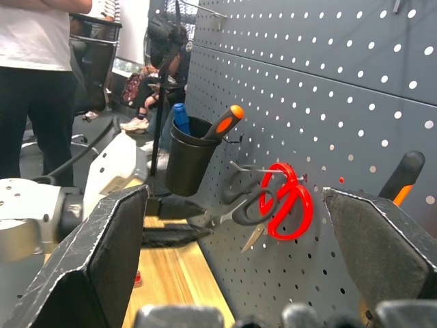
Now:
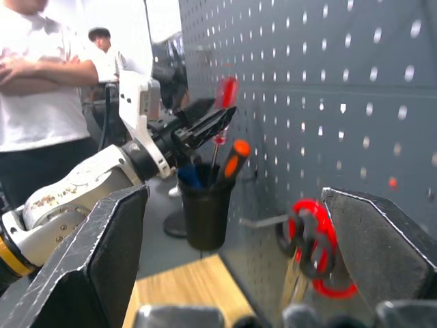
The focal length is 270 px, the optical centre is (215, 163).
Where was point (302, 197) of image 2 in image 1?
[277, 163]
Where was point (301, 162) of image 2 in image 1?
[284, 134]
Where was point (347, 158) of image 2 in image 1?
[322, 135]
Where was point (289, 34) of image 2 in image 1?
[304, 25]
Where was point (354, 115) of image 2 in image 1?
[338, 102]
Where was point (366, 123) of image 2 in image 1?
[344, 110]
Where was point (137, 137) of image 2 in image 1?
moved
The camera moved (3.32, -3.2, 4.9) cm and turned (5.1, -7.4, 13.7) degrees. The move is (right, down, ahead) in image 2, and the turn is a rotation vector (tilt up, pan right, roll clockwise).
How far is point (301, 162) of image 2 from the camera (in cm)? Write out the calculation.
Same point in image 1: (284, 134)
Lens distortion: small
Corrected for the turn = (284, 134) rotated by (-5.1, 7.4, -13.7) degrees = (315, 137)
Parallax in y = 137 − 162 = -25 px
Pixels from centre = 137 − 163 = -26 px
Depth = (focal length × move down − pixels from centre × move ahead) ÷ parallax = (270 × (-3.2) − (-26) × 4.9) ÷ (-25) = (-864 − (-127.4)) ÷ (-25) = -736.6 ÷ (-25) = 29.5 cm
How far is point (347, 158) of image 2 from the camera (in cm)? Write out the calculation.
Same point in image 1: (322, 135)
Lens distortion: small
Corrected for the turn = (322, 135) rotated by (-5.1, 7.4, -13.7) degrees = (356, 128)
Parallax in y = 128 − 158 = -30 px
Pixels from centre = 128 − 163 = -35 px
Depth = (focal length × move down − pixels from centre × move ahead) ÷ parallax = (270 × (-3.2) − (-35) × 4.9) ÷ (-30) = (-864 − (-171.5)) ÷ (-30) = -692.5 ÷ (-30) = 23.1 cm
